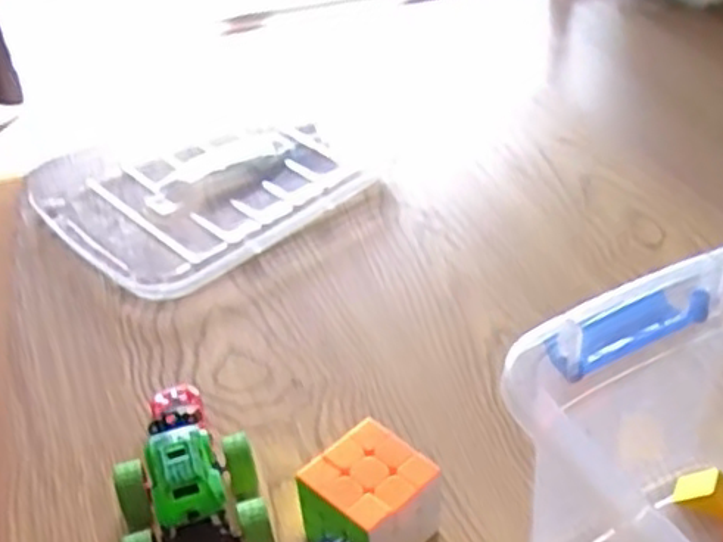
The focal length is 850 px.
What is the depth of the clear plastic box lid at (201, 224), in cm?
74.2
